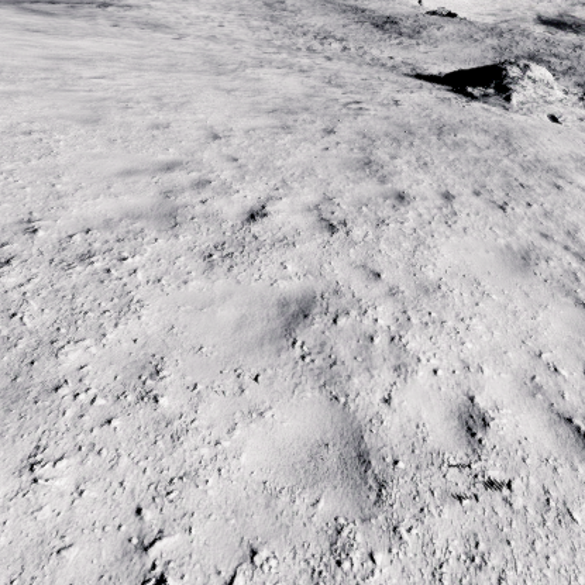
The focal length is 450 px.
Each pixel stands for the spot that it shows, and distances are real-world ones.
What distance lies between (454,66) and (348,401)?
44.6 meters

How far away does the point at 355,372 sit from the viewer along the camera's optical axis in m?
4.10

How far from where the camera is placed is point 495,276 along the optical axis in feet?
19.8

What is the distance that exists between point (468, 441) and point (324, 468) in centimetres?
130

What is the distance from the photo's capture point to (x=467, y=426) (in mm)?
3786

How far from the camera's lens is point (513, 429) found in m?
3.84

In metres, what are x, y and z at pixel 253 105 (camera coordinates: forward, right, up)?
(12.48, -1.01, 5.12)

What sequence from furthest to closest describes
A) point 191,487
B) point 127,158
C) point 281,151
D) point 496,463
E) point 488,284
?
1. point 281,151
2. point 127,158
3. point 488,284
4. point 496,463
5. point 191,487

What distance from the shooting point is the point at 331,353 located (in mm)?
4260

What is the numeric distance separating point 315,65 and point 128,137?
2001 centimetres

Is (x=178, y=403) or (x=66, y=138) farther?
(x=66, y=138)

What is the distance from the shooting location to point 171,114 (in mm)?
10197

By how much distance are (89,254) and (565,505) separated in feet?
16.6

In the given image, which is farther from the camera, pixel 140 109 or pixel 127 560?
pixel 140 109

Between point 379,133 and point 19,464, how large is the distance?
1149cm

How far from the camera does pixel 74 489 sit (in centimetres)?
293

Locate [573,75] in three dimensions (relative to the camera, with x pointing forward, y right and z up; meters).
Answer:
(39.69, 26.53, 20.52)

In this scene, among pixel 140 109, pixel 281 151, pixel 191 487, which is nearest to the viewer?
pixel 191 487

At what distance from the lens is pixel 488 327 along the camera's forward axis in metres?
5.02

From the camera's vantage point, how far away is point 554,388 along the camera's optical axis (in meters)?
4.36

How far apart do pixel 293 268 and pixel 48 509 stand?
11.1 ft

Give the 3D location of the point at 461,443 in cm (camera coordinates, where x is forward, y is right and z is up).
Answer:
(363, 142, -126)

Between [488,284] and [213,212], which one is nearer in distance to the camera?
[488,284]
